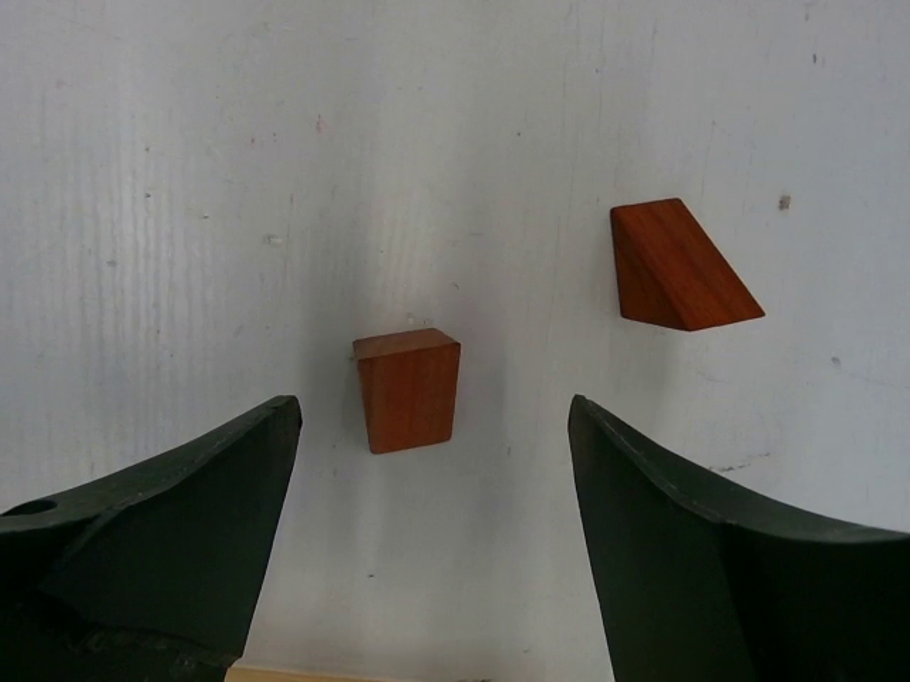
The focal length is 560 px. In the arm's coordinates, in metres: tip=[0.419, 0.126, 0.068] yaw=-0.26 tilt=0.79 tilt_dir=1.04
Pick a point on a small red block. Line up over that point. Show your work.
Small red block: at (408, 388)
Where the gripper would land: (416, 394)
Gap right in the picture ≈ -0.002 m
Gap up in the picture ≈ 0.001 m
Picture right, in the arm's axes = (cos(yaw), sin(yaw)) = (cos(-0.26), sin(-0.26)) = (0.966, -0.257)
Picture up, in the arm's axes = (-sin(yaw), cos(yaw)) = (0.257, 0.966)
Move = gap right * picture right + gap up * picture up = -0.002 * (0.966, -0.257) + 0.001 * (0.257, 0.966) = (-0.002, 0.001) m
Goal = tip + move = (0.419, 0.126) + (-0.002, 0.001) = (0.417, 0.127) m
Length of the move = sqrt((-0.002)^2 + 0.001^2) = 0.002 m
Already lined up (within 0.02 m)? 0.002 < 0.02, so yes
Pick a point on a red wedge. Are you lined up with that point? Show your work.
Red wedge: at (683, 272)
Where the gripper would land: (416, 394)
Gap right in the picture ≈ 0.091 m
Gap up in the picture ≈ 0.038 m
Picture right, in the arm's axes = (cos(yaw), sin(yaw)) = (cos(-0.26), sin(-0.26)) = (0.966, -0.257)
Picture up, in the arm's axes = (-sin(yaw), cos(yaw)) = (0.257, 0.966)
Move = gap right * picture right + gap up * picture up = 0.091 * (0.966, -0.257) + 0.038 * (0.257, 0.966) = (0.098, 0.013) m
Goal = tip + move = (0.419, 0.126) + (0.098, 0.013) = (0.517, 0.139) m
Length of the move = sqrt(0.098^2 + 0.013^2) = 0.099 m
Lined up (within 0.02 m)? 0.099 >= 0.02, so no
